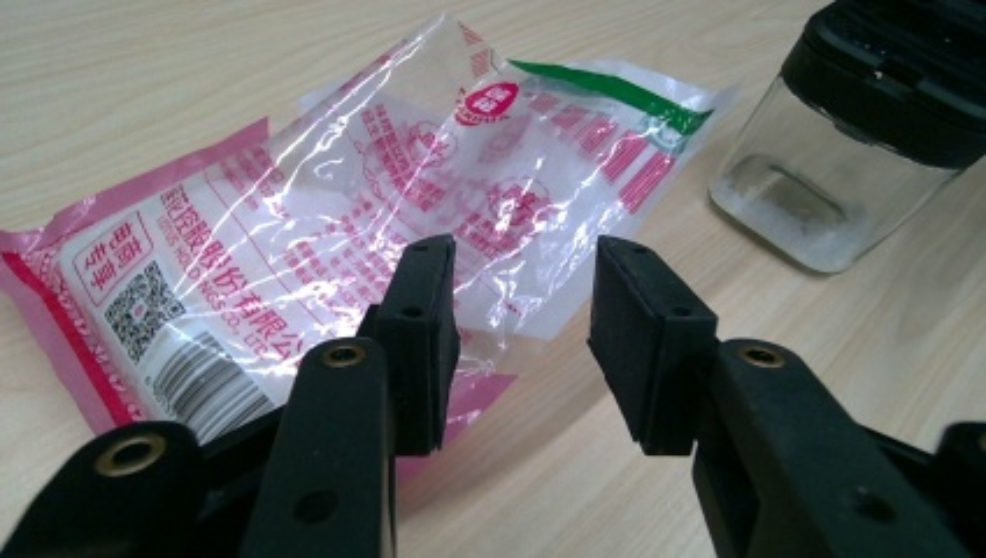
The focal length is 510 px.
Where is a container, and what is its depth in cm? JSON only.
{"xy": [849, 129], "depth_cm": 18.3}
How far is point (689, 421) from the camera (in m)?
0.09
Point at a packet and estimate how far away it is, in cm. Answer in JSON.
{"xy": [384, 222], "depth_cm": 17.0}
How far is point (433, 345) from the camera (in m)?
0.08
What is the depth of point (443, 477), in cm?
15.8
